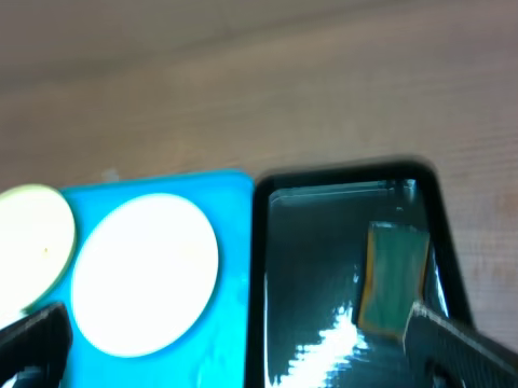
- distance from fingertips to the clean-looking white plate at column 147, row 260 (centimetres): 34
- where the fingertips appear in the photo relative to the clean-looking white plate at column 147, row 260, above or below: below
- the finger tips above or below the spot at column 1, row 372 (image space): above
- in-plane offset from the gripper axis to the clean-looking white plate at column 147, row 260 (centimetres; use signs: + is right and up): (-11, -18)
